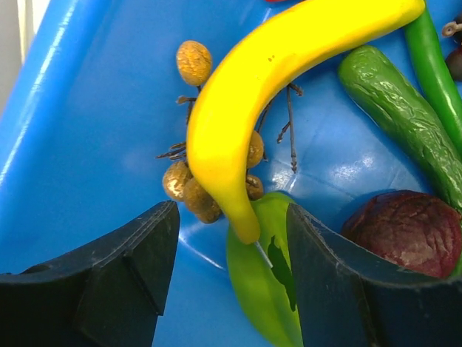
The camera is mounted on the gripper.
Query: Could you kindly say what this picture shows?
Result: A black two-fingered gripper reaches over a blue container holding a yellow banana, a dark green cucumber-like item, small brown round fruits on twigs, a dark reddish-purple round item and other green produce.
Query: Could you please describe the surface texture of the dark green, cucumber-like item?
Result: Bumpy and slightly wrinkled
Query: How far does the hand need to go straight ahead to be even with the yellow banana located at column 279, row 58 in centimetres? Leave out the unit.
Result: 5.4
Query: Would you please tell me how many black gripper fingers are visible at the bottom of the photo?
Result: Two
